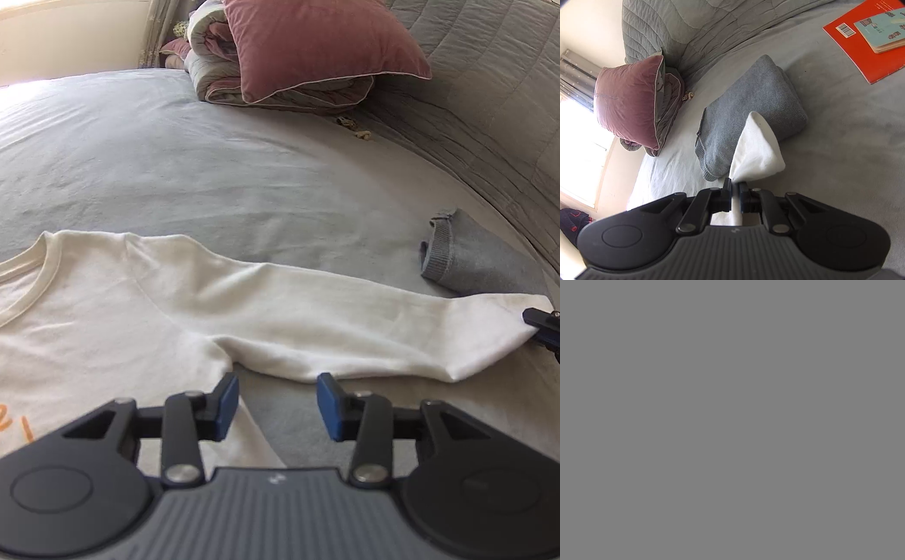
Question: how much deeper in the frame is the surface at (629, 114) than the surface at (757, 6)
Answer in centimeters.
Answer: 26.2

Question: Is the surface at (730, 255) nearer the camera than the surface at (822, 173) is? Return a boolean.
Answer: True

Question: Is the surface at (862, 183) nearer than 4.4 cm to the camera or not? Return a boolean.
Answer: False

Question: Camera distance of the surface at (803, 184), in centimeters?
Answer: 15.8

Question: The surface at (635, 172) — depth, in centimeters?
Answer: 211.1

